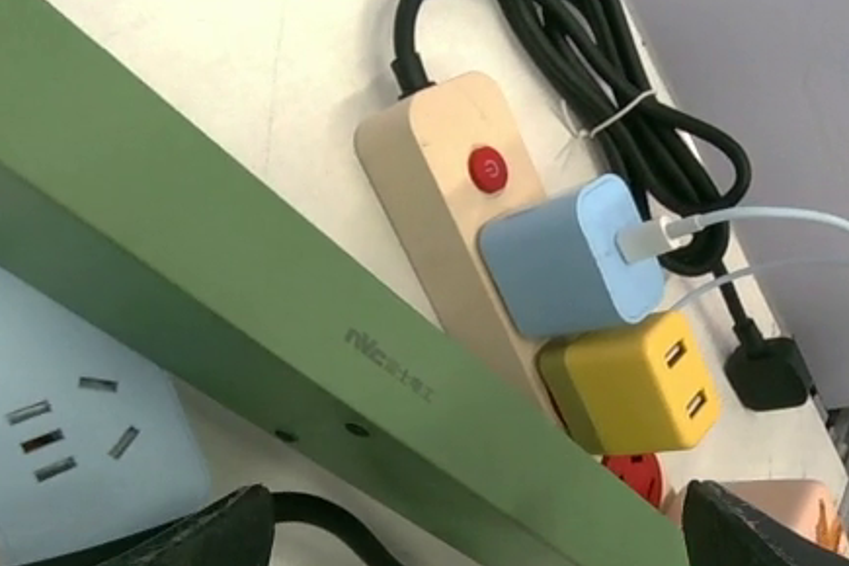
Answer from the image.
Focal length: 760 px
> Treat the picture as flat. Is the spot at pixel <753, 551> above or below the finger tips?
In the picture, the spot at pixel <753, 551> is below the finger tips.
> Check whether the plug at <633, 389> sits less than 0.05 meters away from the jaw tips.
No.
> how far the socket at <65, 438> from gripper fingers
8.7 centimeters in a straight line.
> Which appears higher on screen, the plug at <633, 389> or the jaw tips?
The plug at <633, 389> is higher in the photo.
